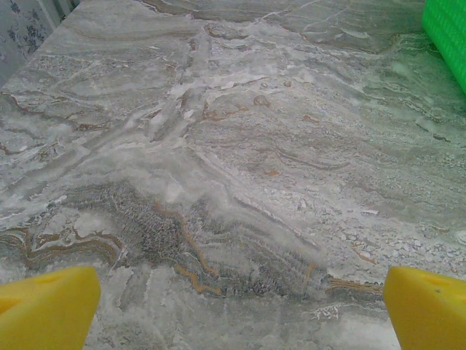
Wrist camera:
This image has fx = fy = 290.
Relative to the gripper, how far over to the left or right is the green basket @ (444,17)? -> 0.188 m to the right
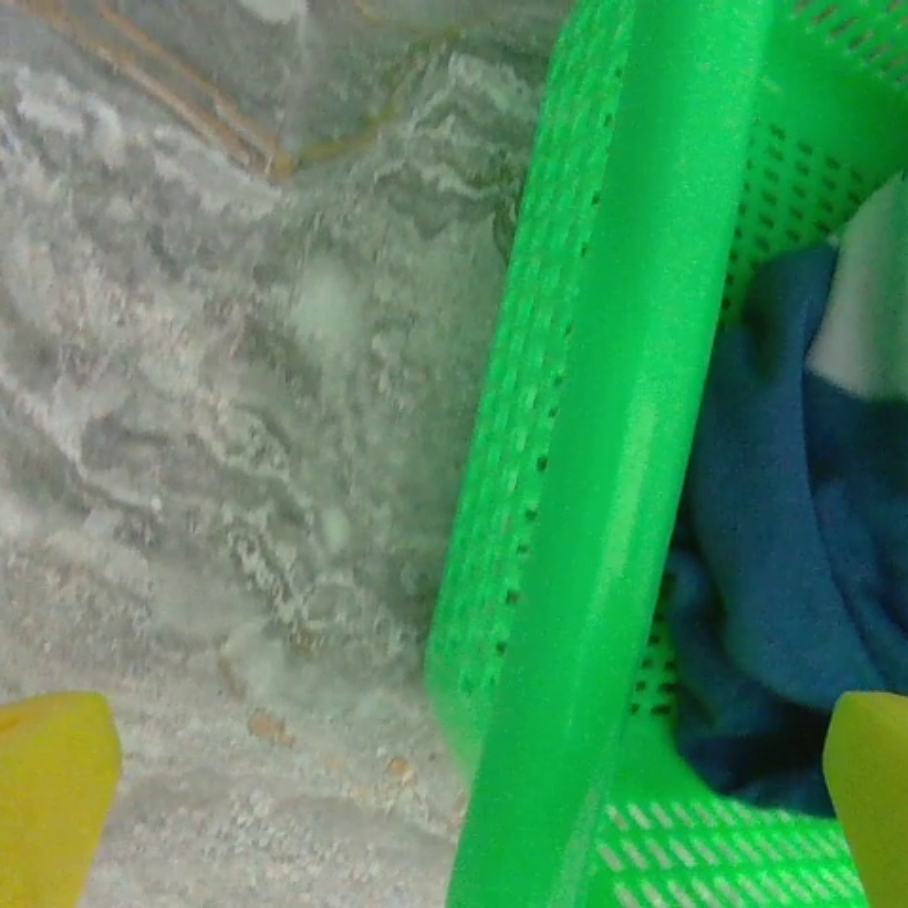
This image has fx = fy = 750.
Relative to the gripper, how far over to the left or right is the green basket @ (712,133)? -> 0.025 m to the right
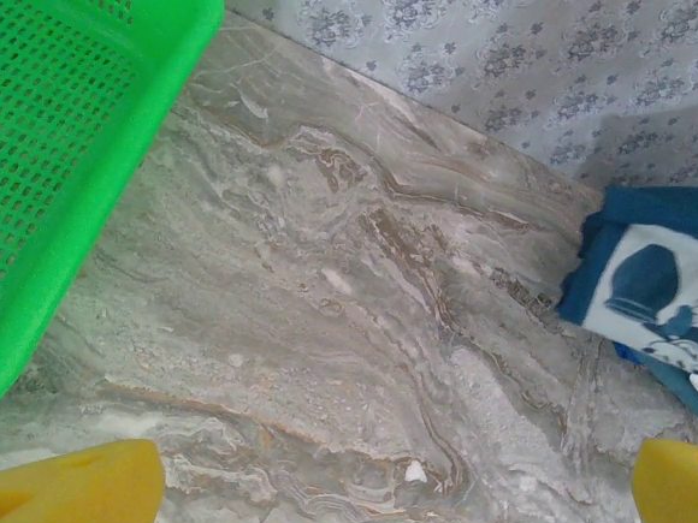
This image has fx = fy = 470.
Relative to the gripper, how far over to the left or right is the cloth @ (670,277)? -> 0.259 m to the right
